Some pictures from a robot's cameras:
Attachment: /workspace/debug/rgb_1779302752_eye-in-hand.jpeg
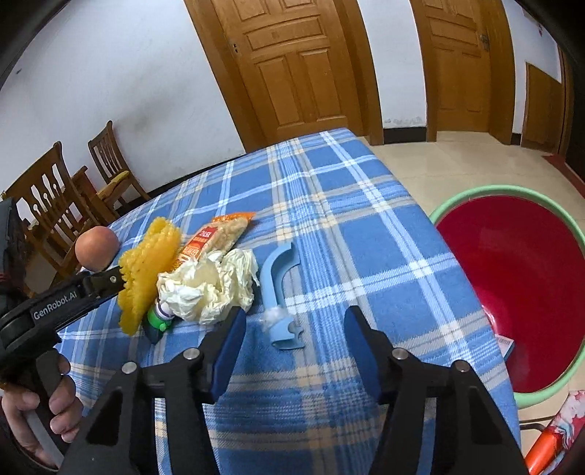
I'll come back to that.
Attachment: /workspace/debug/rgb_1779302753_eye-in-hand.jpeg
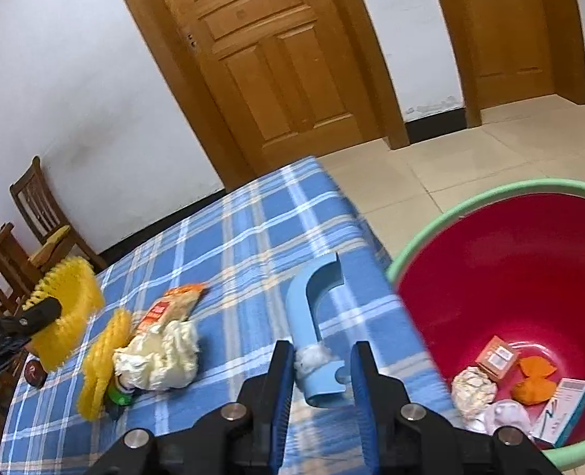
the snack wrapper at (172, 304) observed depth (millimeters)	262
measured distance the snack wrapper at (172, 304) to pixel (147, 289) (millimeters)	97
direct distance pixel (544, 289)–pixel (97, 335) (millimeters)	521
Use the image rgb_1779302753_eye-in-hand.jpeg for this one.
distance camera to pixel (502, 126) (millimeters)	1401
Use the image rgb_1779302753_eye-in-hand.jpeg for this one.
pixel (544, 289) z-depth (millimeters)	285
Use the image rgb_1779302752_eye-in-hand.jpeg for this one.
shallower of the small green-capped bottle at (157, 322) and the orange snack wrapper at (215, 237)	small green-capped bottle
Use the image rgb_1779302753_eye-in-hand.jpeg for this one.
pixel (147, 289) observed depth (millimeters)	339
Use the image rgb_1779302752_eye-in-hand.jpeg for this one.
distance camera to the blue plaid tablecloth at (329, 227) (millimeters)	177
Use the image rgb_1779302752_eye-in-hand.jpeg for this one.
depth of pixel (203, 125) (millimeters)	1303
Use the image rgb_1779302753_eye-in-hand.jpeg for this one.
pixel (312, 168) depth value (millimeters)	388
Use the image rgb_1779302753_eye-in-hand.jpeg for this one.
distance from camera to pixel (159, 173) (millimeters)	1659
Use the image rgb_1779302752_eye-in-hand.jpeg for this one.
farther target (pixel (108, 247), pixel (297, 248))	pixel (108, 247)
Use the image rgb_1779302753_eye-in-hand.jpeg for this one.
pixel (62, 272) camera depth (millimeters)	212
